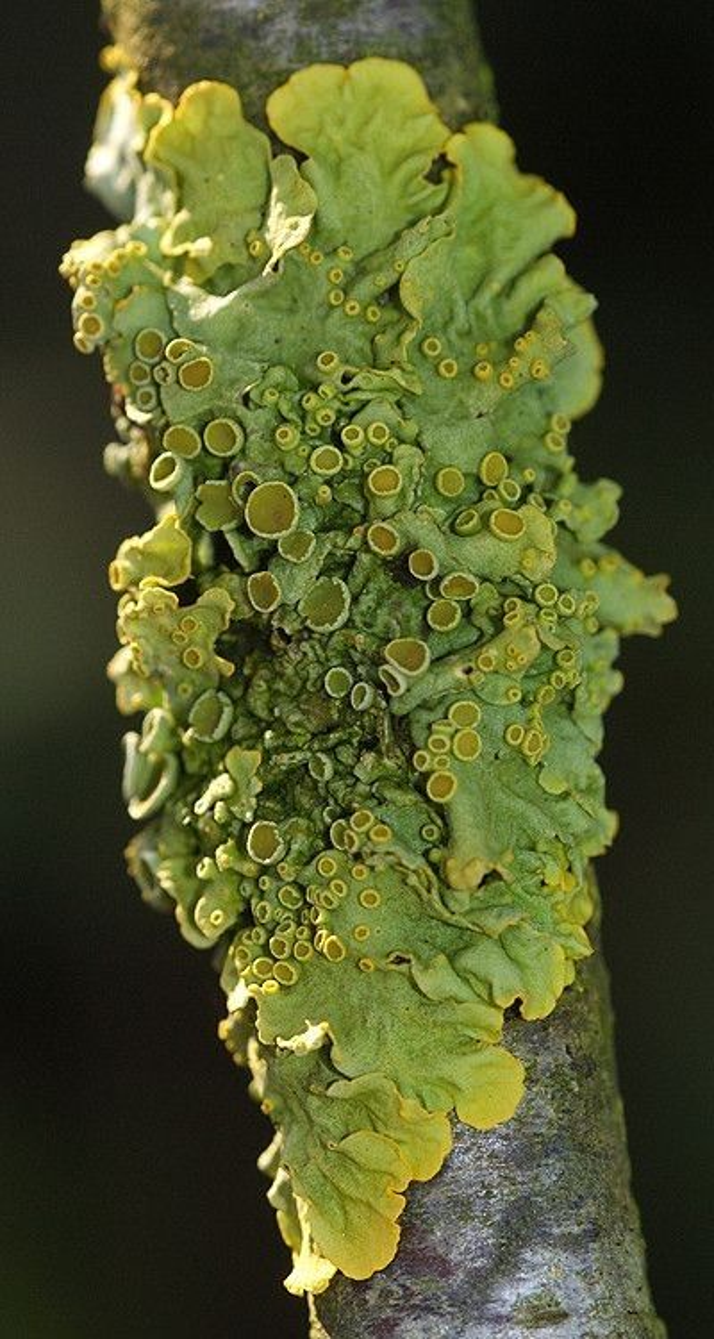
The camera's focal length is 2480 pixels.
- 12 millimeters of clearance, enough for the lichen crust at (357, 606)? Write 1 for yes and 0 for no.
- 0
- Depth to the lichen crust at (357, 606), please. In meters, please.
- Approx. 0.12 meters.
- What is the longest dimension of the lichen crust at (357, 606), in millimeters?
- Approx. 60 millimeters.
